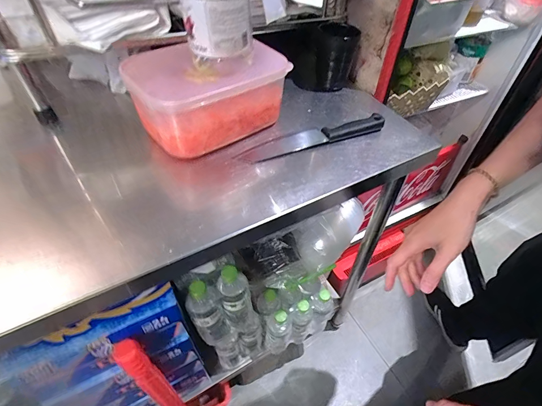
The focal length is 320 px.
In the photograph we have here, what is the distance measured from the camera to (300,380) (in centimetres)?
102.0

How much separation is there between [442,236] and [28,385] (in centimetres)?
61.4

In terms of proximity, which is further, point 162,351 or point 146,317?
point 162,351

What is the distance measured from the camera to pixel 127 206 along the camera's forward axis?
26.37 inches

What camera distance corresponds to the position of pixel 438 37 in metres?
0.685

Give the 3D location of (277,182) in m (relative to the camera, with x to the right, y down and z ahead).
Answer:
(0.010, -0.030, 0.466)

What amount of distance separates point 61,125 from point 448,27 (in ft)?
2.610

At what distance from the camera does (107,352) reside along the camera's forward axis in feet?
1.718

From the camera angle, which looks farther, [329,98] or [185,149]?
[329,98]

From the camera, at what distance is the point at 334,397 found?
0.993m

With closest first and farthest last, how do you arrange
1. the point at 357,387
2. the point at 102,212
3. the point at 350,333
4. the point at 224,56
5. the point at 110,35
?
1. the point at 224,56
2. the point at 110,35
3. the point at 102,212
4. the point at 357,387
5. the point at 350,333

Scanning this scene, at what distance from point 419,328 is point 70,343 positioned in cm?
107.6

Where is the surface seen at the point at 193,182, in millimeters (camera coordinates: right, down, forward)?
(-111, -30, 473)

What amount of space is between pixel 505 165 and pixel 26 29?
629 millimetres

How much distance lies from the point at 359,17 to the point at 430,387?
1088 millimetres

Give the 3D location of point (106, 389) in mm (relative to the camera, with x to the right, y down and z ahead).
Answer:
(-285, 325, 583)

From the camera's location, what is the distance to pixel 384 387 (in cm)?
100.9

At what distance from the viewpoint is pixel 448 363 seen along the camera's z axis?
3.412ft

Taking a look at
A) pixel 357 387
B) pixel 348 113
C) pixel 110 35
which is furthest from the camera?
pixel 357 387

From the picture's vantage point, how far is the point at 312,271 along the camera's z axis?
0.763 meters

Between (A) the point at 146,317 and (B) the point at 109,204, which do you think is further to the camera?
(B) the point at 109,204

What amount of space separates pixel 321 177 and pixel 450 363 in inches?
38.18

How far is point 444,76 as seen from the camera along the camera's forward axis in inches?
32.31
